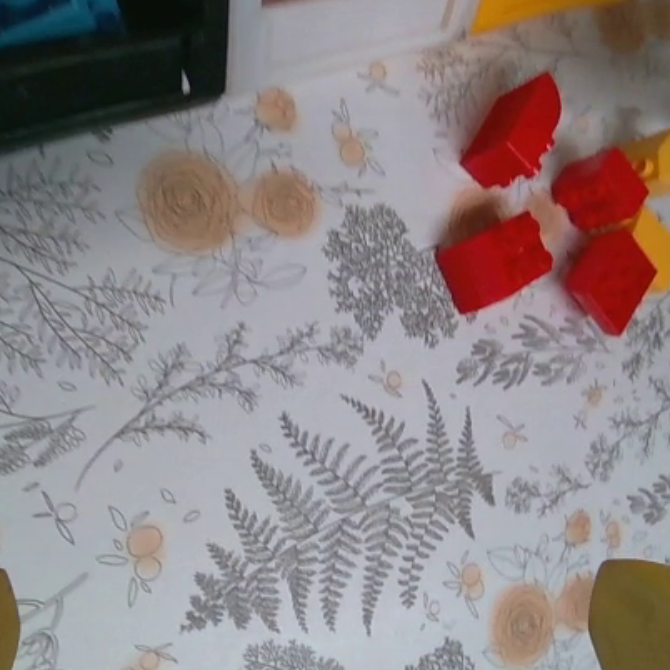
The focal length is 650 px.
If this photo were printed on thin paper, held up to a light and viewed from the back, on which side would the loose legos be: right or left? left
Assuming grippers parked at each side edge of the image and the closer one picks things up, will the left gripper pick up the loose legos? no
